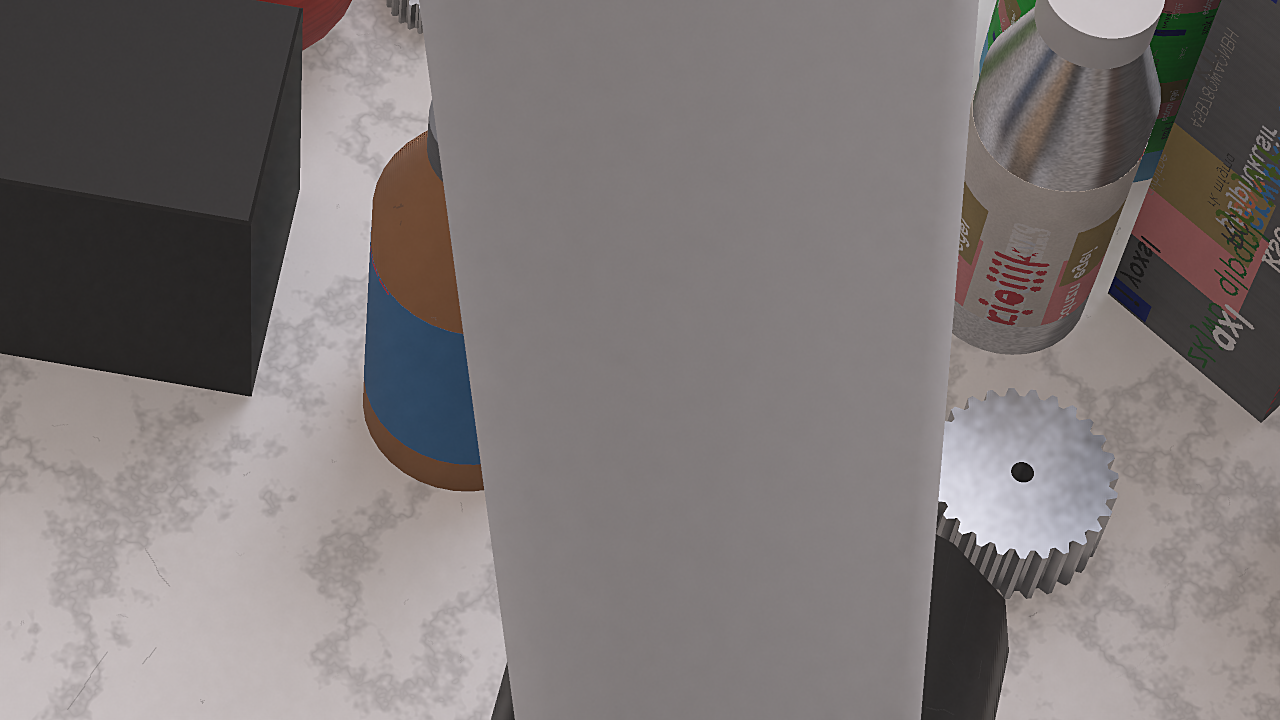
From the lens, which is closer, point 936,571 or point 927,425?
point 927,425

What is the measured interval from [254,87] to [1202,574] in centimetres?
28.1

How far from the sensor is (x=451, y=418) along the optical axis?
923 millimetres

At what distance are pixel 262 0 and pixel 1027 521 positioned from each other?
0.24 m

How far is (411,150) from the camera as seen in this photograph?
87.9 cm

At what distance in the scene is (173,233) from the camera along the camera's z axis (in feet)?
2.95

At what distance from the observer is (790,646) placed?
0.65 metres

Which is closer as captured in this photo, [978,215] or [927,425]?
[927,425]

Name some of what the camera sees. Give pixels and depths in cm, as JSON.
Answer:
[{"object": "gear", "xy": [1024, 490], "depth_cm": 94.4}]

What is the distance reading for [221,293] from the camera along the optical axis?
920 mm

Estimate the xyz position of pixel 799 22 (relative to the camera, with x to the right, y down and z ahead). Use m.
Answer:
(0.022, -0.046, 0.491)

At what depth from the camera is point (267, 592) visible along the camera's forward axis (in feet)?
3.07

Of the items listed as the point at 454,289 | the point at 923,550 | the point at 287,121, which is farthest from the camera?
the point at 287,121

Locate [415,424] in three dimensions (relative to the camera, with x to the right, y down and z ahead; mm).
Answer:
(-58, 17, 932)

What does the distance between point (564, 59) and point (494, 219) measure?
0.180 feet

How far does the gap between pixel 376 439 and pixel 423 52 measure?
127 mm

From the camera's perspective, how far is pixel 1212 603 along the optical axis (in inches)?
37.76

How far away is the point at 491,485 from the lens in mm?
644
